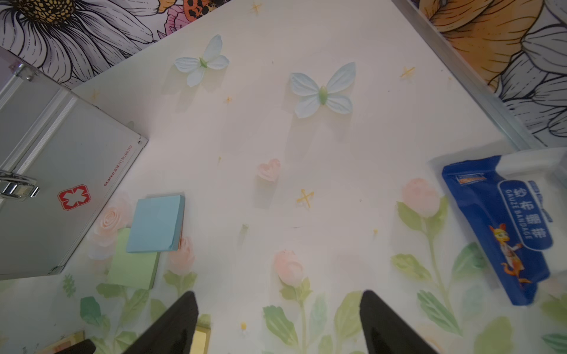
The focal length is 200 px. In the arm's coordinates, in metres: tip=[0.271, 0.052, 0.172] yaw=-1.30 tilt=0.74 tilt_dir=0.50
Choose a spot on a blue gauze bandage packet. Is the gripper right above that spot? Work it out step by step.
Blue gauze bandage packet: pixel (506, 189)
Where the gripper would land: (307, 261)
Error right in the picture ≈ 0.216 m
Error up in the picture ≈ 0.075 m
Picture right, in the arm's axes = (cos(yaw), sin(yaw)) = (cos(-1.30), sin(-1.30)) = (0.267, -0.964)
Picture up, in the arm's axes = (-sin(yaw), cos(yaw)) = (0.964, 0.267)
Move = error right · picture right + error up · picture up = 0.216 · (0.267, -0.964) + 0.075 · (0.964, 0.267) = (0.130, -0.188) m
New position = tip + move = (0.271, 0.052) + (0.130, -0.188) = (0.401, -0.136) m
Length of the move = √(0.130² + (-0.188)²) = 0.229 m
Lined up (within 0.02 m)? 0.229 ≥ 0.02, so no
